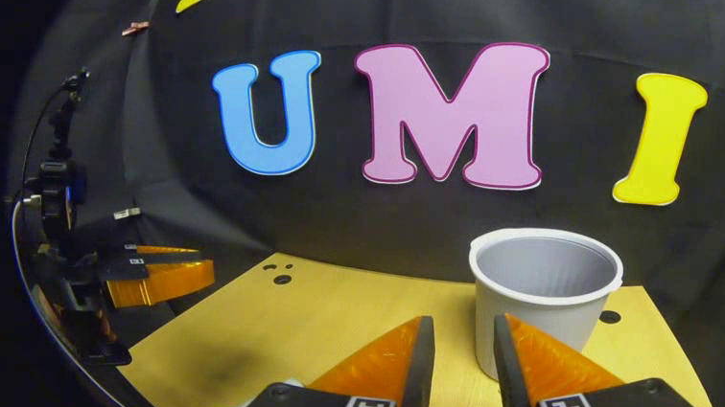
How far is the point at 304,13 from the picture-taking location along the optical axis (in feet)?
1.754

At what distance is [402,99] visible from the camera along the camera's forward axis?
1.777ft

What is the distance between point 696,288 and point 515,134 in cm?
73.0

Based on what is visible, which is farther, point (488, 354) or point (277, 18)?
point (277, 18)

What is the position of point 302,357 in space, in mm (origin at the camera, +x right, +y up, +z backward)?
(-141, -332, -525)

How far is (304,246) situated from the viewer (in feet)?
2.939

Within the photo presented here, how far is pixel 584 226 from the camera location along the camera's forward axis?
512 mm

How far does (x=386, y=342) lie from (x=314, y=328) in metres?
0.560

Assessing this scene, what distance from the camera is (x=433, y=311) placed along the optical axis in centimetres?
62.9

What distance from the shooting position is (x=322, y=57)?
0.567 m

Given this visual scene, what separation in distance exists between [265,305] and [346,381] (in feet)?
2.320

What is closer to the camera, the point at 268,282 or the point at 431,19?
the point at 431,19

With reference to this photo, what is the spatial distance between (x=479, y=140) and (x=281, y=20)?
0.535 m

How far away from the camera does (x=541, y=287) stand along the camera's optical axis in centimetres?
47.9

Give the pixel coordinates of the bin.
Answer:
(546,296)

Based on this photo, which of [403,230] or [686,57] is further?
[403,230]

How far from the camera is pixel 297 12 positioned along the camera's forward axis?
53.9 cm

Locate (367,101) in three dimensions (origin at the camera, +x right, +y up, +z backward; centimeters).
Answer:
(0.2, 22.4, -57.7)
